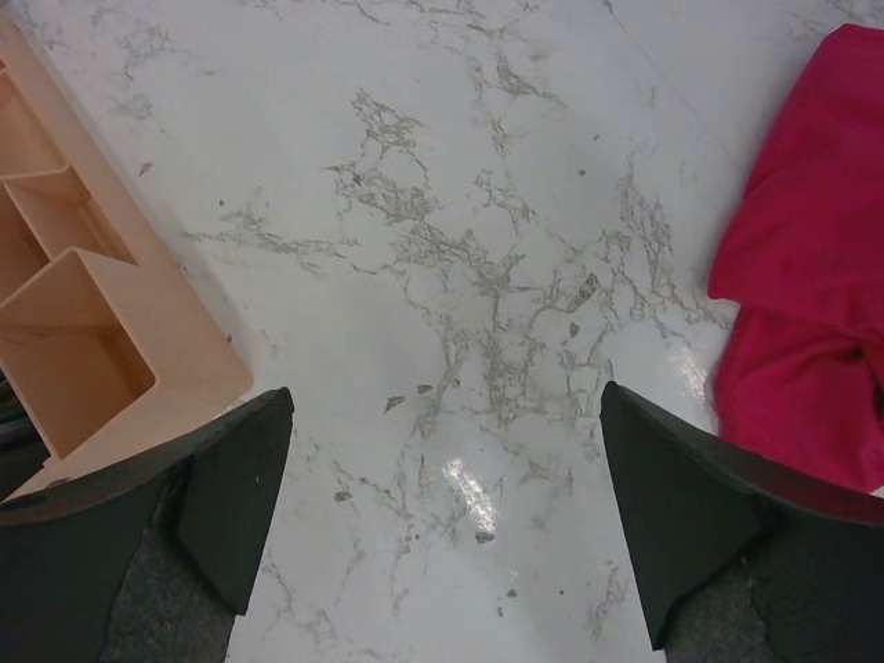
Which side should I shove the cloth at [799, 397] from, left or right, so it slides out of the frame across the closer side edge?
left
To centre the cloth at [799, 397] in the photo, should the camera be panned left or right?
right
